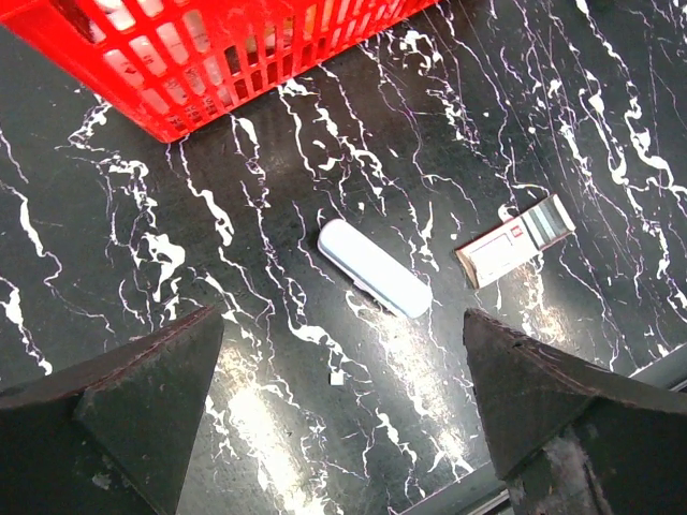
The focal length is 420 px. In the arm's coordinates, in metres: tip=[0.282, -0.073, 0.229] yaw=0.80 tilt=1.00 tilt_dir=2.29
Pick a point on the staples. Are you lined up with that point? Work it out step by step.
Staples: pixel (515, 241)
Spot straight below the gripper: (311, 314)
Offset right in the picture ≈ 0.186 m
Offset up in the picture ≈ 0.068 m
Picture right, in the arm's axes = (cos(yaw), sin(yaw)) = (cos(0.80), sin(0.80)) = (0.697, 0.717)
Picture up, in the arm's axes = (-sin(yaw), cos(yaw)) = (-0.717, 0.697)
Move = offset right * picture right + offset up * picture up = 0.186 * (0.697, 0.717) + 0.068 * (-0.717, 0.697) = (0.081, 0.181) m
Target = tip + move = (0.282, -0.073) + (0.081, 0.181) = (0.363, 0.108) m
Length of the move = sqrt(0.081^2 + 0.181^2) = 0.198 m
Lined up (within 0.02 m)? 0.198 >= 0.02, so no
